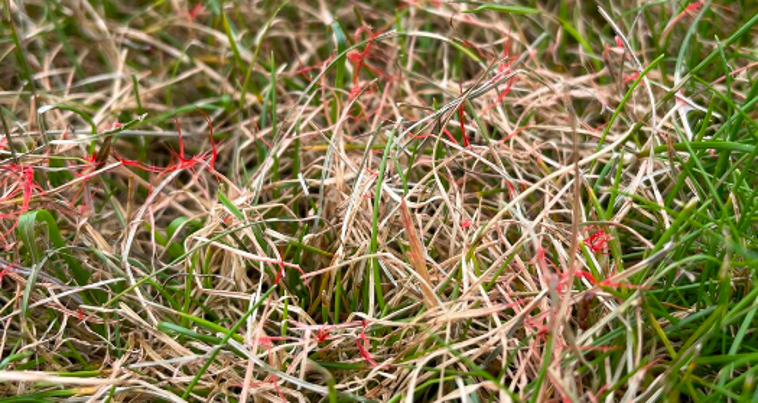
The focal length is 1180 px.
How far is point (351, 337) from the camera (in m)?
0.249
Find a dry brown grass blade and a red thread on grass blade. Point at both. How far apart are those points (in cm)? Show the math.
Dry brown grass blade: pixel (417, 257), depth: about 24.5 cm
Red thread on grass blade: pixel (181, 155), depth: about 28.4 cm
Gap in the image plane: about 6.0 cm
Depth gap = 28.4 - 24.5 = 3.9 cm
Total distance = sqrt(gap in the image plane^2 + depth gap^2) = sqrt(6.0^2 + 3.9^2) = 7.2 cm
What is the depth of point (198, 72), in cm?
34.3
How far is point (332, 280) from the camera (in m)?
0.258
